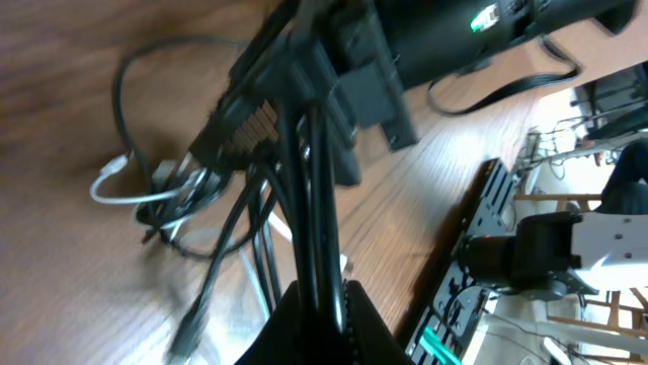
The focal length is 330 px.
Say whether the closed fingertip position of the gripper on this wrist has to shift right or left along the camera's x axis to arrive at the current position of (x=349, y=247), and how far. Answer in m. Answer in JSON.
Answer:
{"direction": "right", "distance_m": 0.028}

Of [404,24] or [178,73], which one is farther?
[178,73]

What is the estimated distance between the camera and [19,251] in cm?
22.5

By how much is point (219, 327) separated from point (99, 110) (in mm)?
209

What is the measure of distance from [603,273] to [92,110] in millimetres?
468

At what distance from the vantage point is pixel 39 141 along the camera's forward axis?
24.2cm

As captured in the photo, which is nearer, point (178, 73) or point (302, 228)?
point (302, 228)

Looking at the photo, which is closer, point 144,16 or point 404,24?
point 404,24

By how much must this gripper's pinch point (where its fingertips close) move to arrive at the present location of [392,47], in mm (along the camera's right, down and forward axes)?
(28, -90, 40)

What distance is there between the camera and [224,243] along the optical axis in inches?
11.45

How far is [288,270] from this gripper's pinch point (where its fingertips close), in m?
0.245

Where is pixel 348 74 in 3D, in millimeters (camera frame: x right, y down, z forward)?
(8, -40, 123)

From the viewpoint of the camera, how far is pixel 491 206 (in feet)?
1.665

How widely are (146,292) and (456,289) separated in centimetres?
35.4

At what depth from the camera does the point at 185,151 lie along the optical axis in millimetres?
297

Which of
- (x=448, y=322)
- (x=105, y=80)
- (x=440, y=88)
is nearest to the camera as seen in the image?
(x=105, y=80)

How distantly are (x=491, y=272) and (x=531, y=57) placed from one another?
58.5 centimetres

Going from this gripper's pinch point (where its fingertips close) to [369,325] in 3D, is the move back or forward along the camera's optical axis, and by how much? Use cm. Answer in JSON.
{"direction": "back", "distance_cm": 2.7}

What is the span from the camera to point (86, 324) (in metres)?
0.238

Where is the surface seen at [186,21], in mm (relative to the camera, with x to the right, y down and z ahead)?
(-137, -157, 319)

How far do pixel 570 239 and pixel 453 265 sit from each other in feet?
0.456

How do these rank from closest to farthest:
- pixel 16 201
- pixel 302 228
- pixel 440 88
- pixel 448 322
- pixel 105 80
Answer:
pixel 302 228
pixel 16 201
pixel 105 80
pixel 448 322
pixel 440 88

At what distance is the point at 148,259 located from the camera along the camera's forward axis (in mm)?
267

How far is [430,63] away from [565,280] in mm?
314

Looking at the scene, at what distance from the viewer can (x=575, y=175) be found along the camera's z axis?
2556mm

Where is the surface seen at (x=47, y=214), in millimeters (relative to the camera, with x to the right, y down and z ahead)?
(-203, 23, 237)

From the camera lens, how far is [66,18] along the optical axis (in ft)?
0.866
